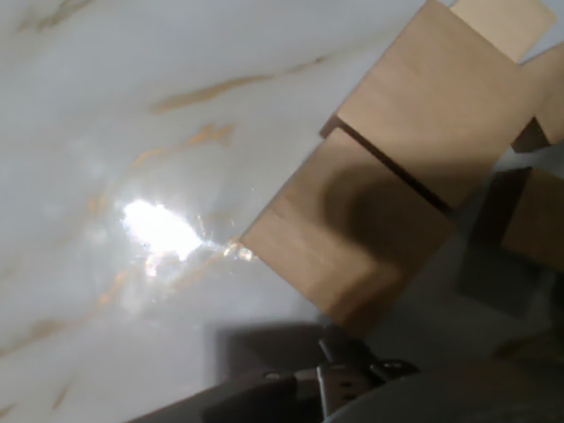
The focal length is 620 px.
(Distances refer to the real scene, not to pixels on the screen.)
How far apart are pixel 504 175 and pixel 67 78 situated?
0.17 metres

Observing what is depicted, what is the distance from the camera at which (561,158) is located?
0.831ft

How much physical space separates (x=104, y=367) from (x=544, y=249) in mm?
168

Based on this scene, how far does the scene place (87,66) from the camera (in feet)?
0.79

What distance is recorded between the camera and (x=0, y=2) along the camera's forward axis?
240 mm

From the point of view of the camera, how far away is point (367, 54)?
0.817 feet

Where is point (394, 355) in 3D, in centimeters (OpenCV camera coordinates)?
(4.4, 5.6, 24.8)

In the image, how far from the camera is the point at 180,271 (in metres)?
0.24

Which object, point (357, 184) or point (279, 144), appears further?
point (279, 144)

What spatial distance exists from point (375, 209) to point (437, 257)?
6.2 cm

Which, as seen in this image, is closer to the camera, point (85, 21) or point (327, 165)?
point (327, 165)

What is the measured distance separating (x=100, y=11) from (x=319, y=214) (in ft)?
0.41

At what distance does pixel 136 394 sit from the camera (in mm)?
241

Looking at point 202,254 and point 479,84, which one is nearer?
point 479,84

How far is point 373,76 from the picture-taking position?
0.20 m

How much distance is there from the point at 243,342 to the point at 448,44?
0.432ft

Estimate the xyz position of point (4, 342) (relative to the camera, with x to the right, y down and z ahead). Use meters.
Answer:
(-0.109, 0.052, 0.238)

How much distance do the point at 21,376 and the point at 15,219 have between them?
6.2cm

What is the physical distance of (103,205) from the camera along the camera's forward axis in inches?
9.51

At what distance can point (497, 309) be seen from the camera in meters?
0.25

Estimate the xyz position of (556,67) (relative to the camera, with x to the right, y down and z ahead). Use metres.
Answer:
(0.095, -0.050, 0.224)
